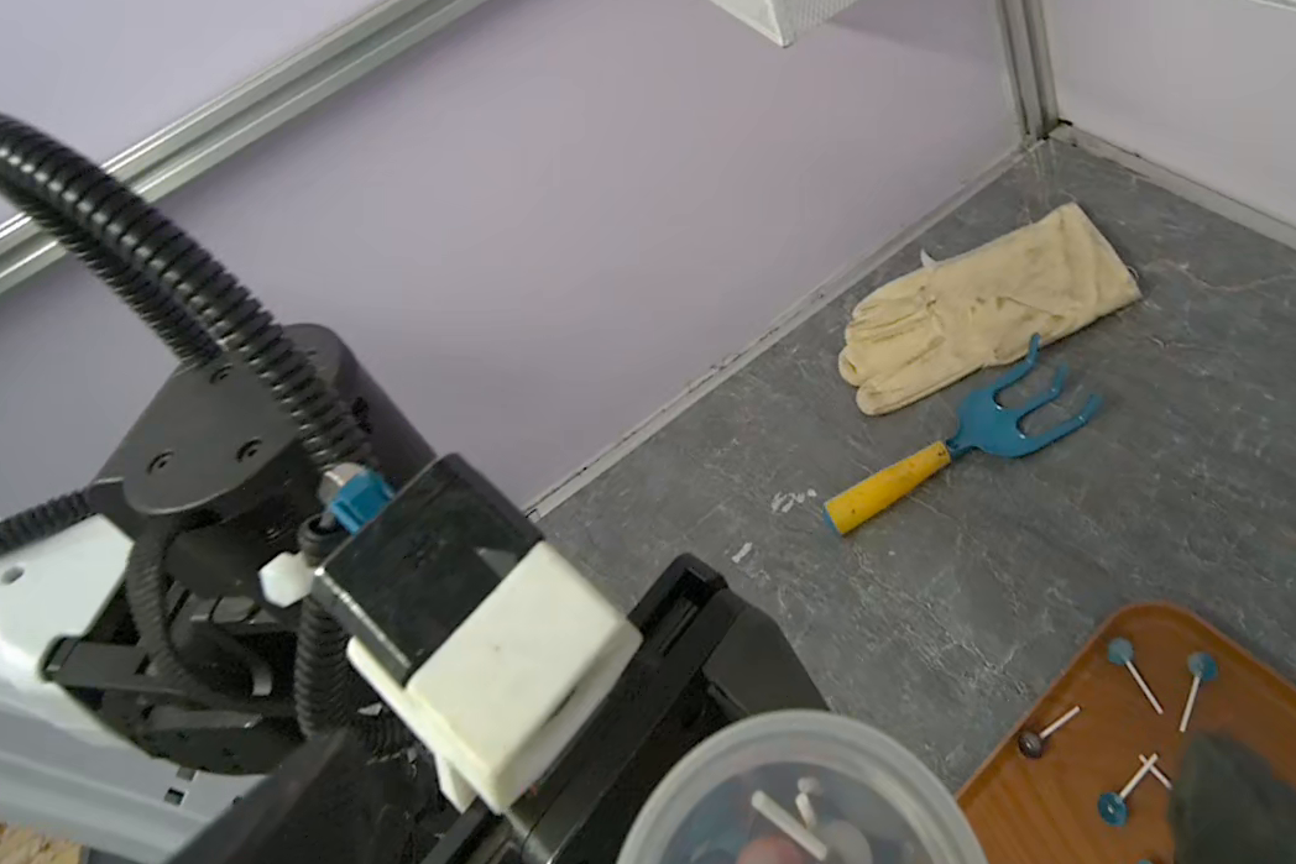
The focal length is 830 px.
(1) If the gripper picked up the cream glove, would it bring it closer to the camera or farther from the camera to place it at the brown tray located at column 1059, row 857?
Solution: Closer
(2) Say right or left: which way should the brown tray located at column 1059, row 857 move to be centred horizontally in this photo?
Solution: Left
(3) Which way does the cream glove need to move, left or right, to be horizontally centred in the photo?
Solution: Left
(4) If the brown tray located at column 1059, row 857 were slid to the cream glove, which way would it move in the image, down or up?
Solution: Up
